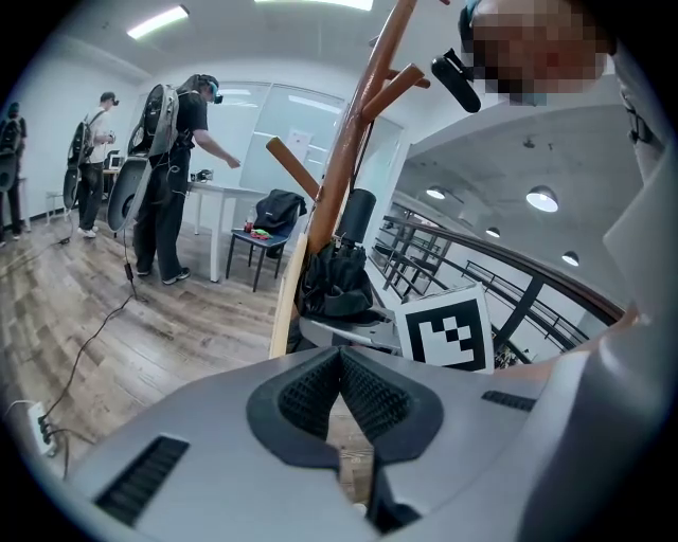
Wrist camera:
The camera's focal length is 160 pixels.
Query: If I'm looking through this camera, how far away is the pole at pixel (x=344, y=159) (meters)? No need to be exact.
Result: 0.2m.
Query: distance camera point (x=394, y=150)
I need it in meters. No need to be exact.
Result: 2.1m.
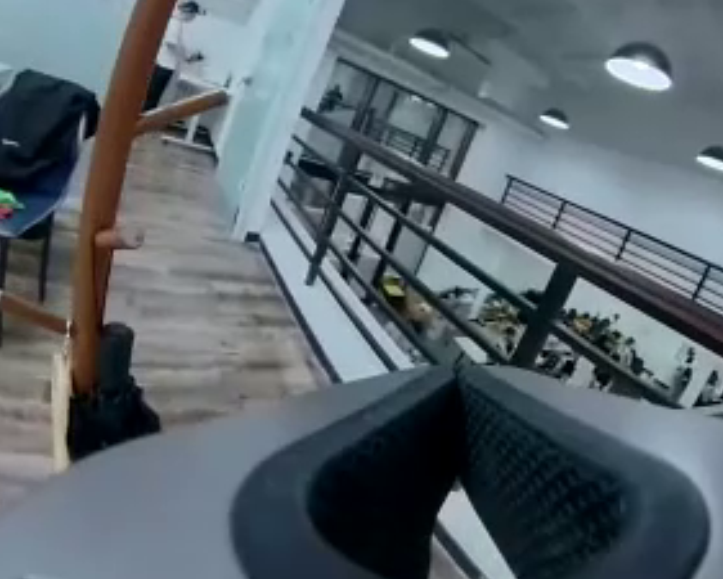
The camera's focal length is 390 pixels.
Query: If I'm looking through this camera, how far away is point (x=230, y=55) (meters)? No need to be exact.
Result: 4.7m.
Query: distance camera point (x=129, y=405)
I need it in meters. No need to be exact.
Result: 0.4m.
